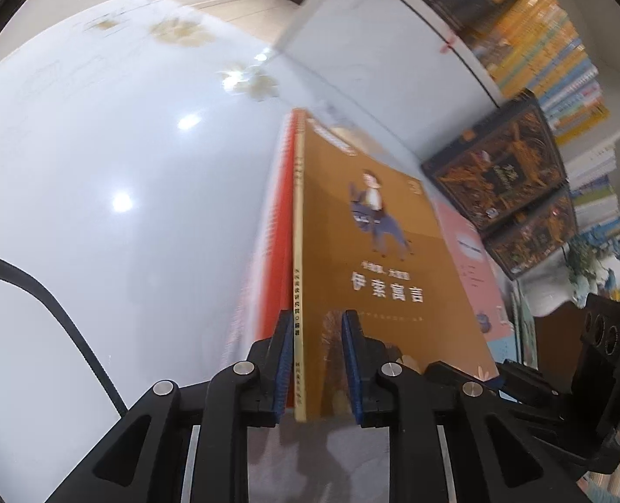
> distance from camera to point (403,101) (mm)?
About 330mm
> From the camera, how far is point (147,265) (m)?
About 0.123m
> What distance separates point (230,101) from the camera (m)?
About 0.206m
